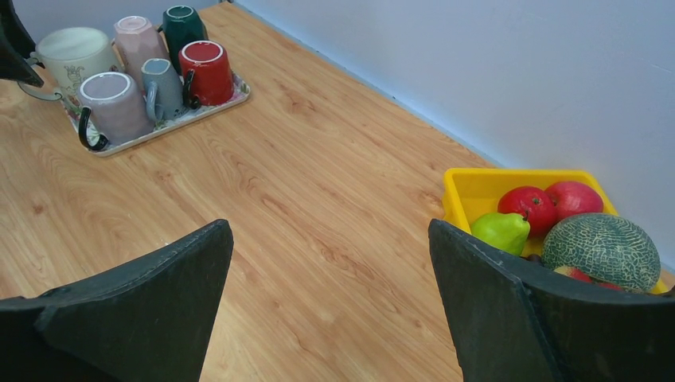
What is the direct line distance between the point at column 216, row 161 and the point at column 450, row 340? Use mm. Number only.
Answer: 439
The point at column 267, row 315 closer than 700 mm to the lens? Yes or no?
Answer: yes
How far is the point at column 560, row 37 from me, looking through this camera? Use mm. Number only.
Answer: 472
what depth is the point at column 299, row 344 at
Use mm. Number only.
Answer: 410
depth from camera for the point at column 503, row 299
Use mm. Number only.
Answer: 89
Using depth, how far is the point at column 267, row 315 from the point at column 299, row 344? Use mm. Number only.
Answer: 53
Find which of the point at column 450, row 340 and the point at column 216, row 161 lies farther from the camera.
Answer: point at column 216, row 161
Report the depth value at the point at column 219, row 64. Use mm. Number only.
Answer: 597
